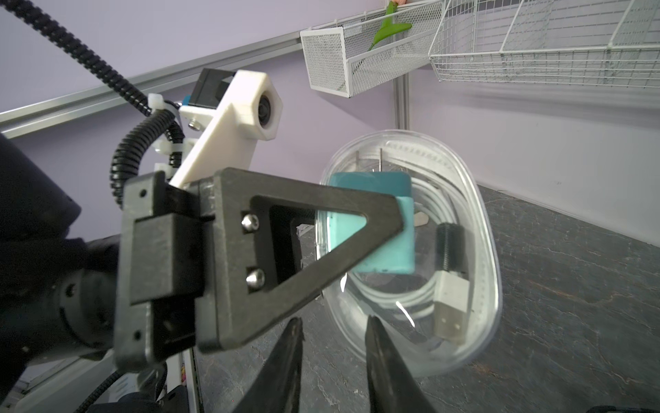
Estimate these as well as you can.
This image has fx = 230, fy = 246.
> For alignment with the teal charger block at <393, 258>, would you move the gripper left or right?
right
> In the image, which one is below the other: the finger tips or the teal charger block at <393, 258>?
the finger tips
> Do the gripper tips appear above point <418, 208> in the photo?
no
